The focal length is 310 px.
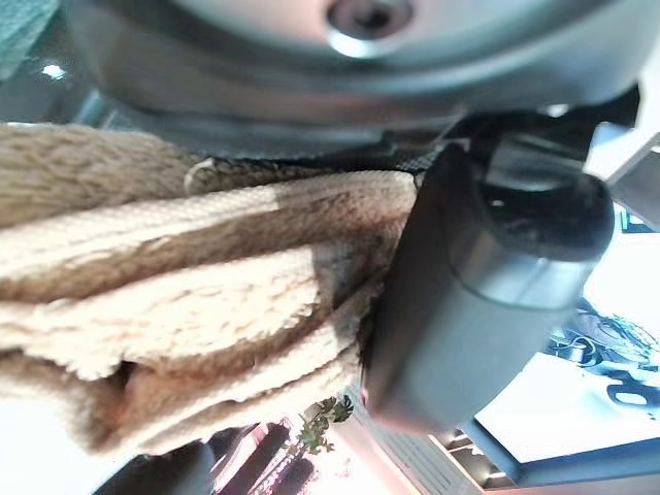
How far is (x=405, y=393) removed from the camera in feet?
0.249

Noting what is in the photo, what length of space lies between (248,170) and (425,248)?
0.145 feet

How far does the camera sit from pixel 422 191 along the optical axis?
6.8 centimetres

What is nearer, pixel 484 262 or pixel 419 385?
pixel 484 262

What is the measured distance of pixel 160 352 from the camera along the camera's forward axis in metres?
0.074

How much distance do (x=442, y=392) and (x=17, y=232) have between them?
98 mm

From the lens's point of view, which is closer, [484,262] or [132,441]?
[484,262]

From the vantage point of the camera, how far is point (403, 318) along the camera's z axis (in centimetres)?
7.2

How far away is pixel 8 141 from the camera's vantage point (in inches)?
2.72

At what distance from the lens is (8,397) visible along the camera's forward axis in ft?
0.228

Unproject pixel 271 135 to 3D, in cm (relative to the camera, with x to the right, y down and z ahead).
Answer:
(-1.5, -2.5, 6.2)

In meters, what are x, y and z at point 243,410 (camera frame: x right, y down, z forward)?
(-0.024, 0.036, 0.074)

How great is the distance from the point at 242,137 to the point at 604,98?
6.4 centimetres

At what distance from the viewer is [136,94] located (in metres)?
0.056

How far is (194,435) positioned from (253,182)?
0.062 meters

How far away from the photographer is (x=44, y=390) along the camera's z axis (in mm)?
72
